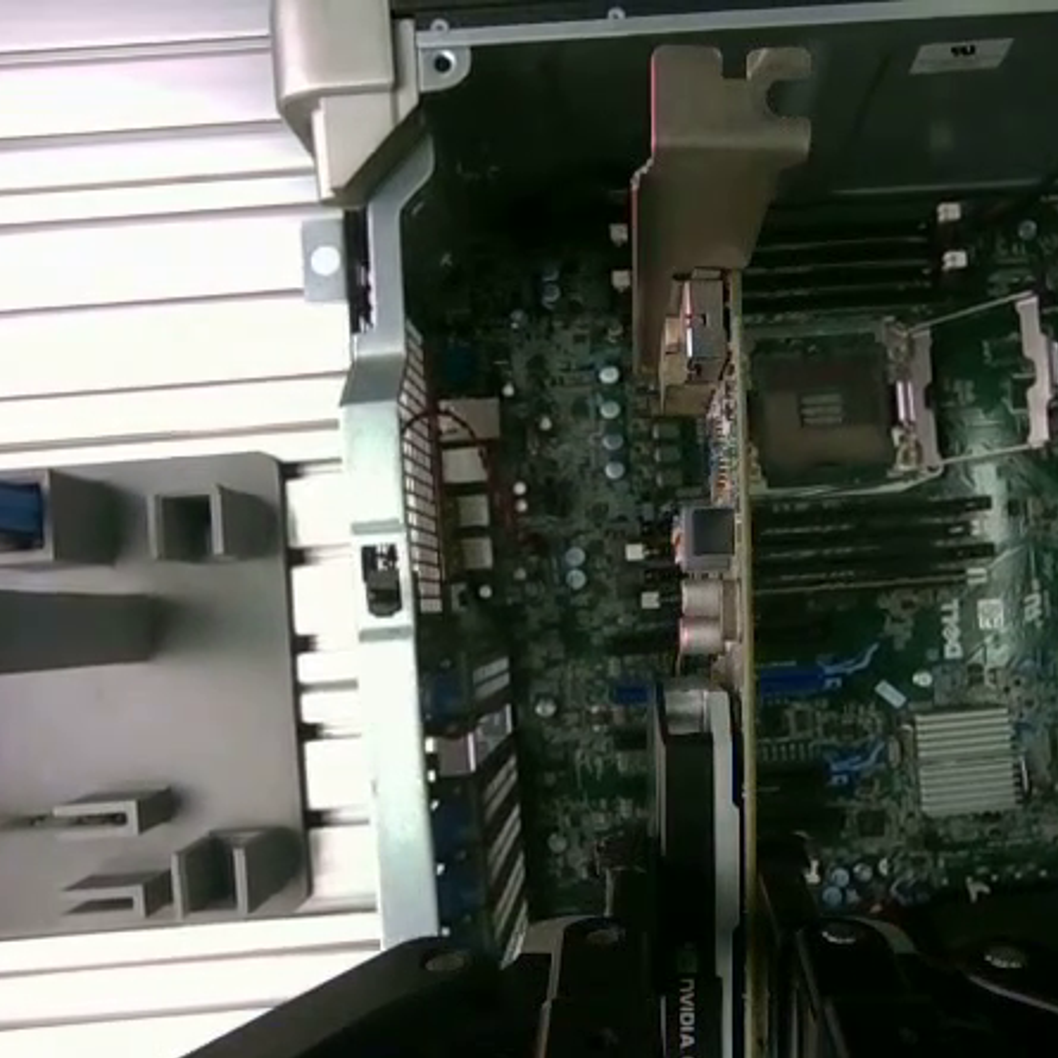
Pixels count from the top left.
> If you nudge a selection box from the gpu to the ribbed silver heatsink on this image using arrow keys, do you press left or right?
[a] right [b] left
a
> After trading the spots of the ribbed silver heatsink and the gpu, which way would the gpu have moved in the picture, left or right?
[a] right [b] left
a
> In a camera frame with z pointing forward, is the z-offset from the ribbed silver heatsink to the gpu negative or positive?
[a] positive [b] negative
b
